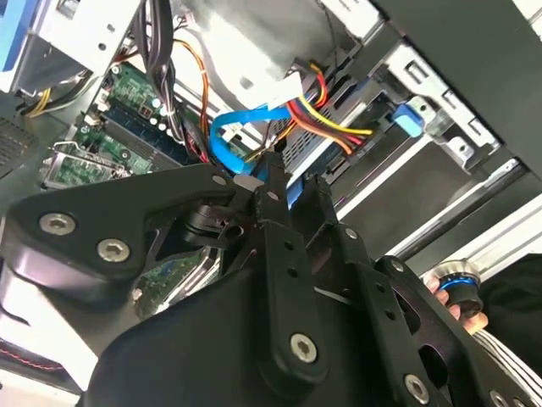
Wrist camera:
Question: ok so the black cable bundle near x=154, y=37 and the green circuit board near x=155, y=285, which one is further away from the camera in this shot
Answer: The green circuit board.

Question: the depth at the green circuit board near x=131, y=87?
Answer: 0.308 m.

